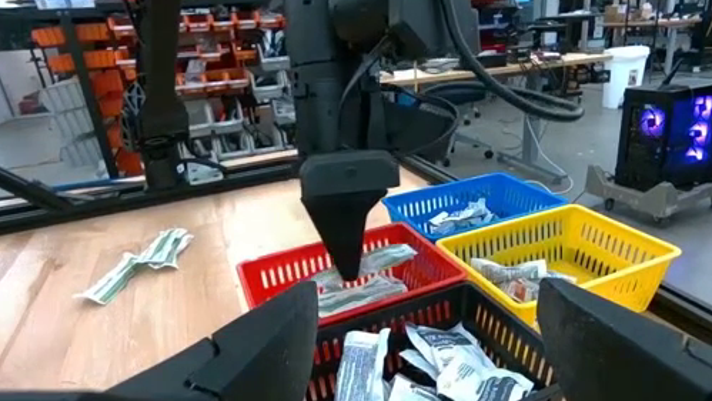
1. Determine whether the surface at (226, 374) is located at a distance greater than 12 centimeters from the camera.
no
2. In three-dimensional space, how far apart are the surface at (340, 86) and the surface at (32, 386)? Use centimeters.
31.5 centimeters
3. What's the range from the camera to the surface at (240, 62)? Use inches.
90.2 inches
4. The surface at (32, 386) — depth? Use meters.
0.348 meters
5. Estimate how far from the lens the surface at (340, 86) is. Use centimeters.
30.9 centimeters
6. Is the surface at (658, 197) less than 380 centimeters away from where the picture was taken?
yes
